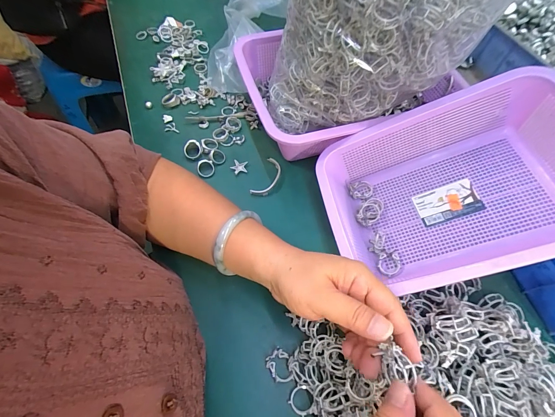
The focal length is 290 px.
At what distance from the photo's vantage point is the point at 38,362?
158mm

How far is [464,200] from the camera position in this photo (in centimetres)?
34.2

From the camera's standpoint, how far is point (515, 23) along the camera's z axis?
1.835 ft

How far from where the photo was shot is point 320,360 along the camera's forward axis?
0.913ft

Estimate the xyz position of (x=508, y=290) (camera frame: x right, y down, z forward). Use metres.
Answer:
(0.277, 0.098, 0.344)

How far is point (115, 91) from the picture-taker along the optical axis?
88.7 centimetres

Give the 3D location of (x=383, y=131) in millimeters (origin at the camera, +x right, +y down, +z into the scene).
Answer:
(128, -92, 346)

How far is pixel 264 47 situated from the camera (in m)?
0.439

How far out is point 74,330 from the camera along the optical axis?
0.176 meters

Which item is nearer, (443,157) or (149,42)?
(443,157)

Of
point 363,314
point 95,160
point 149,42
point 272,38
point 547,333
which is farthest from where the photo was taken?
point 149,42

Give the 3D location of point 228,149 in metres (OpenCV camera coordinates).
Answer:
(-0.073, -0.088, 0.427)

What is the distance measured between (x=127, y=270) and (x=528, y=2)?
2.688 feet

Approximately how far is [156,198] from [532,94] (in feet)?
1.359

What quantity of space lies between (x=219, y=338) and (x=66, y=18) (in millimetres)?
845

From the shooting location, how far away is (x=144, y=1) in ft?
1.930

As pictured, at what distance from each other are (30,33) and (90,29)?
13.7 centimetres

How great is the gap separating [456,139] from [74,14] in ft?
2.874

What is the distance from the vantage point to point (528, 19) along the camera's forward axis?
0.551 metres

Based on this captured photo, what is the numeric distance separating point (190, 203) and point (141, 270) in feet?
0.262

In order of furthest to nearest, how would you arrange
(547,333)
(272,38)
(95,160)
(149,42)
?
(149,42)
(272,38)
(547,333)
(95,160)

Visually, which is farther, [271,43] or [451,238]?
[271,43]
